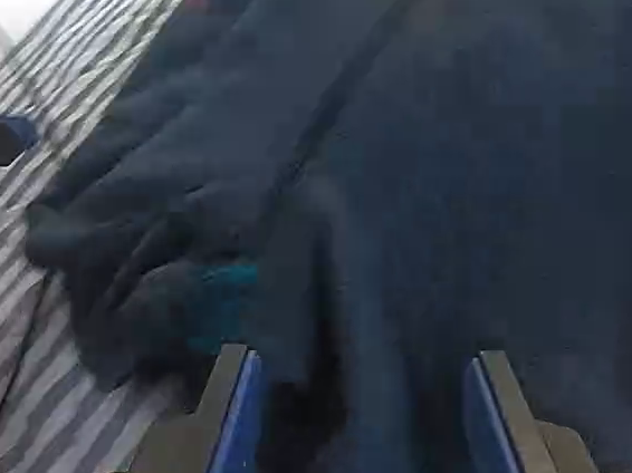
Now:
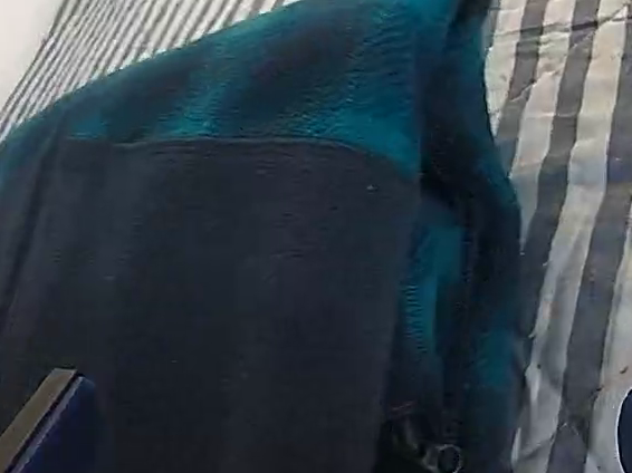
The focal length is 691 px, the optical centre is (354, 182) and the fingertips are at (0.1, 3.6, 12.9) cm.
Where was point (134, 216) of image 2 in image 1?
[595, 26]
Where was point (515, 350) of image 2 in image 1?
out of view
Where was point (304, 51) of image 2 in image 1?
out of view
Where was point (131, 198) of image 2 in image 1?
[586, 9]
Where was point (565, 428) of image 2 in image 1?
out of view
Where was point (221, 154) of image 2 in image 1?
out of view
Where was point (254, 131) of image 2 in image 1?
out of view
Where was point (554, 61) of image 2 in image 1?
out of view
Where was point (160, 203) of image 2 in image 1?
[629, 23]
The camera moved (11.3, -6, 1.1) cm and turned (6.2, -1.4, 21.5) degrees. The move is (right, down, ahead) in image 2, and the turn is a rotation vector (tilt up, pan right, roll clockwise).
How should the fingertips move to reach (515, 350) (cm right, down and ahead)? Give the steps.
In image 1: out of view, so can't triangulate
Depth by eye ≈ 21.1 cm
Right of the camera ≈ 5.1 cm
Down from the camera ≈ 5.4 cm
Offset = (right, down, depth) - fingertips = (5.1, 5.4, 21.1) - (0.1, 3.6, 12.9) = (5.0, 1.8, 8.2) cm
Between the fingers? no
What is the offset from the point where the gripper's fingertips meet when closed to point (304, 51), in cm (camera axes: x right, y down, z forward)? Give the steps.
In image 1: out of view, so can't triangulate
Depth by eye ≈ 20.2 cm
Right of the camera = (x - centre x) * depth / focal length = (304 - 354) * 20.2 / 691 = -1.5 cm
Down from the camera = (y - centre y) * depth / focal length = (51 - 182) * 20.2 / 691 = -3.8 cm
Offset = (right, down, depth) - fingertips = (-1.5, -3.8, 20.2) - (0.1, 3.6, 12.9) = (-1.6, -7.4, 7.3) cm
Between the fingers? no
